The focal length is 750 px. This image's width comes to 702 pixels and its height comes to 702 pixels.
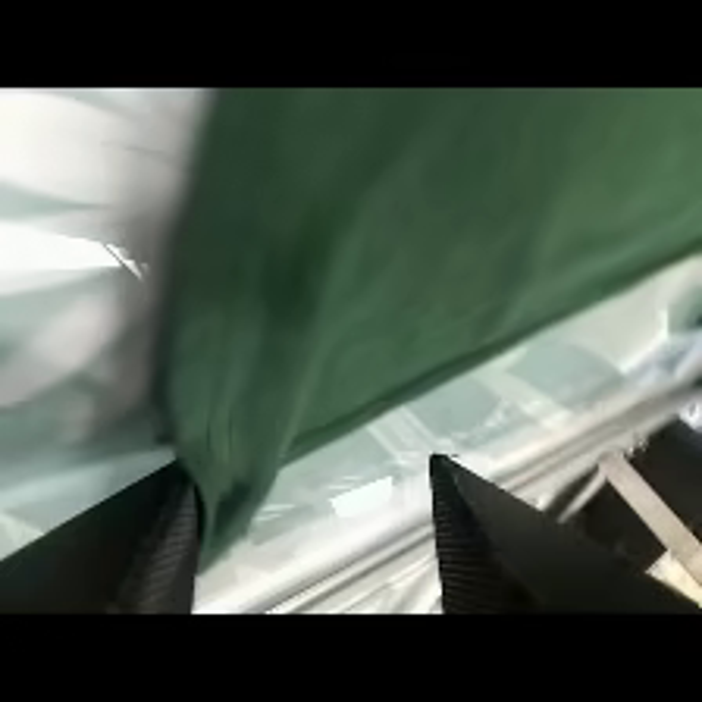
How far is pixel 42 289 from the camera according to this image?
0.125 metres

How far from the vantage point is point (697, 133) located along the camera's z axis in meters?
0.262

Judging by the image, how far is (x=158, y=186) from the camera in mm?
125

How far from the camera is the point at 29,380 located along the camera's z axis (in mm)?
137

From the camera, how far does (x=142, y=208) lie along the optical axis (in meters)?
0.126

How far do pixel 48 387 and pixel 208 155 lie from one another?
0.053 metres

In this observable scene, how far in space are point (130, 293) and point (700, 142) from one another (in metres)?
0.224

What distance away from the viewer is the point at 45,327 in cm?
13.1

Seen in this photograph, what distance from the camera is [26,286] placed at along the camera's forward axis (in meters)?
0.122

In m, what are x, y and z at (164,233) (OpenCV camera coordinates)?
(-0.029, -0.023, 0.133)

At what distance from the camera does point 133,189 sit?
0.122 m

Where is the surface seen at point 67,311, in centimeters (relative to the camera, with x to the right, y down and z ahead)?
(-4.5, -0.9, 13.1)

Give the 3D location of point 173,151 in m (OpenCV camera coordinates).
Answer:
(-0.025, -0.034, 0.122)

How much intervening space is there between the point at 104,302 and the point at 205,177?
0.095 ft

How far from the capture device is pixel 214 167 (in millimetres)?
130
